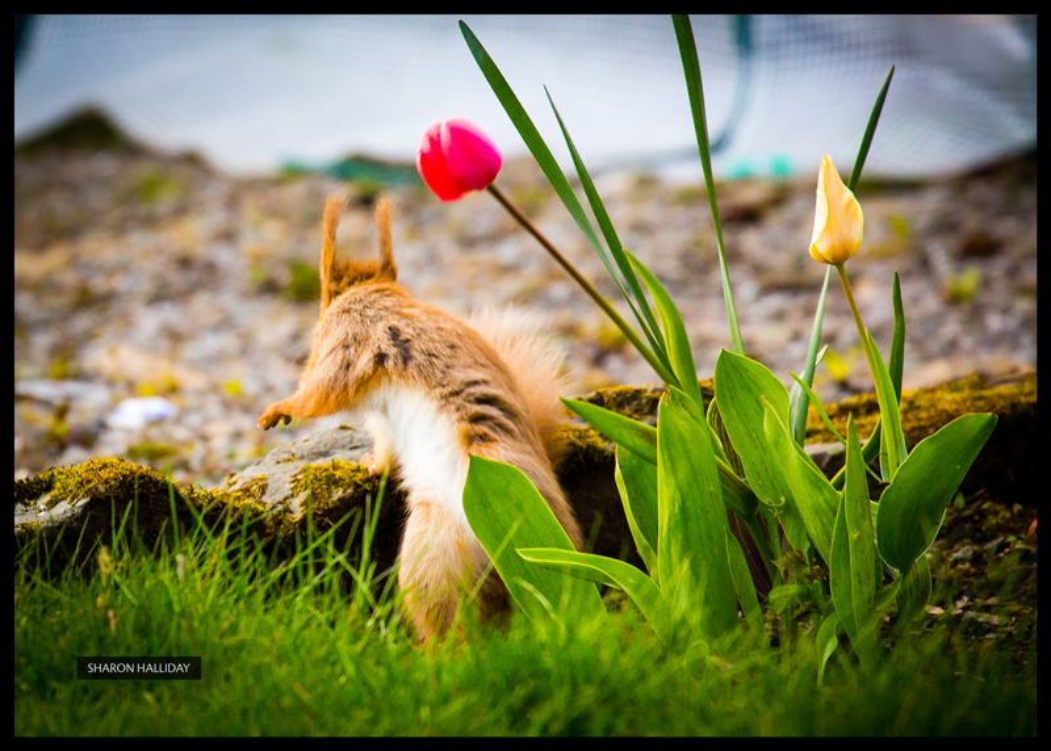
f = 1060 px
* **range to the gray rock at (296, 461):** 26 inches.
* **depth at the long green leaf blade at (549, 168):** 20 inches.
